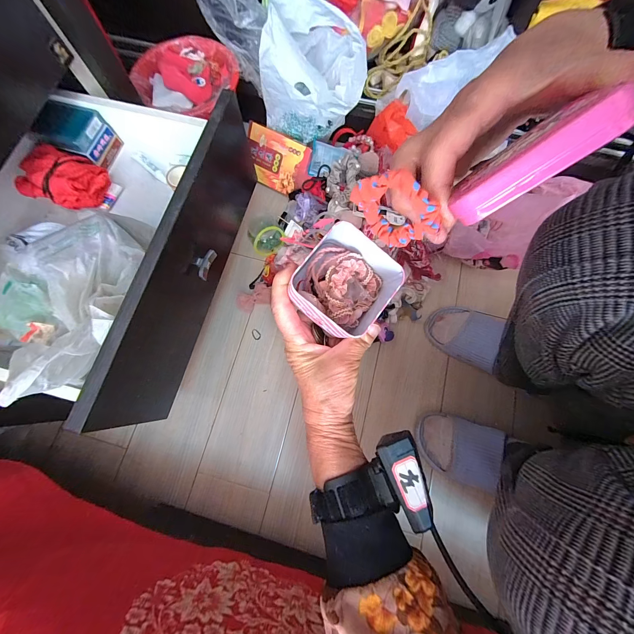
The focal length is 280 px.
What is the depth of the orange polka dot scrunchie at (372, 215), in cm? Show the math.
Opposite edges: (377, 174), (419, 240)
True size ≈ 5.0 cm
Size in the image = √((419 − 377)² + (240 − 174)²) = 78 px
Distance from the camera = focal length × true size / size in the image = 280 × 5.0 / 78 = 17.9 cm
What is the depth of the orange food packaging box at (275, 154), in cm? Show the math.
Opposite edges: (249, 149), (310, 177)
True size ≈ 14.0 cm
Size in the image = √((310 − 249)² + (177 − 149)²) = 67 px
Distance from the camera = focal length × true size / size in the image = 280 × 14.0 / 67 = 58.5 cm
